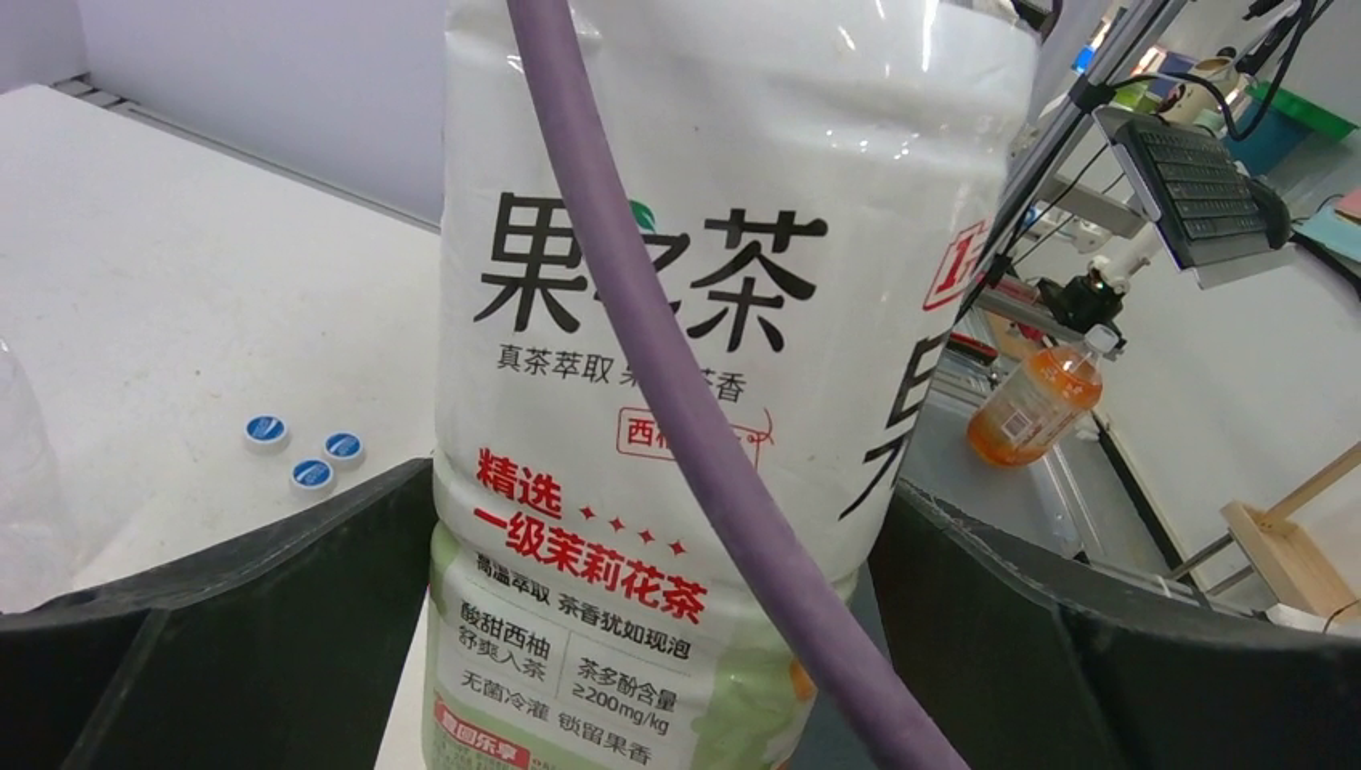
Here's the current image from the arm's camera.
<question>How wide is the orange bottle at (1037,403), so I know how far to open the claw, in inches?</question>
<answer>3.5</answer>
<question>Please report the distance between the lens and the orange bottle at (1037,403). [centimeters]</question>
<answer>82.1</answer>
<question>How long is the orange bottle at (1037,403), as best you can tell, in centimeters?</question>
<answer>20.6</answer>
